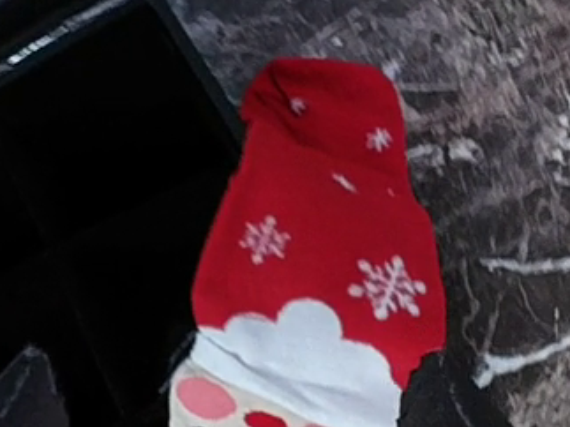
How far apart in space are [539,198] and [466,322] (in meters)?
0.070

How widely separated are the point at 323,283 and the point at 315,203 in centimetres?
2.7

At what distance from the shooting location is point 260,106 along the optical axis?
11.42 inches

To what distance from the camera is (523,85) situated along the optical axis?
0.295 meters

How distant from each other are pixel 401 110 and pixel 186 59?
118mm

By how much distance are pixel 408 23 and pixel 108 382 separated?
0.234 m

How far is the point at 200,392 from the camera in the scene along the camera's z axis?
0.632ft

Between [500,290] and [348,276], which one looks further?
[500,290]

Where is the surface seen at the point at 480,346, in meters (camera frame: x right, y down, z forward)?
(0.088, 0.059, 0.257)

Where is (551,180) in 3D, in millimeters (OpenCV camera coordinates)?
(131, -14, 277)

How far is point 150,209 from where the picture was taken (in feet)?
0.774

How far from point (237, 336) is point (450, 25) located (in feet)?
0.700

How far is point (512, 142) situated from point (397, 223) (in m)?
0.113

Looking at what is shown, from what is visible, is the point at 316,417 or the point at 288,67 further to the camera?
the point at 288,67

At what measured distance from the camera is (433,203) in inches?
11.03

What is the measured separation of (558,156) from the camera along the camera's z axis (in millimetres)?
281

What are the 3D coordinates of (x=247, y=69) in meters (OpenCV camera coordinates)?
(-0.019, -0.076, 0.314)

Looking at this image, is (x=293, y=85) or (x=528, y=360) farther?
(x=293, y=85)

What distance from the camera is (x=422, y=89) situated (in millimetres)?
300

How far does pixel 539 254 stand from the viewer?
0.875 ft

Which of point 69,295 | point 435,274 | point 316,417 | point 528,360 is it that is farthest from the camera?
point 528,360

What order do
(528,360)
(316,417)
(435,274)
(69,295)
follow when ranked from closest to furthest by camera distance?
(316,417)
(435,274)
(69,295)
(528,360)

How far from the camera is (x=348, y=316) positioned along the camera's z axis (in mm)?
185
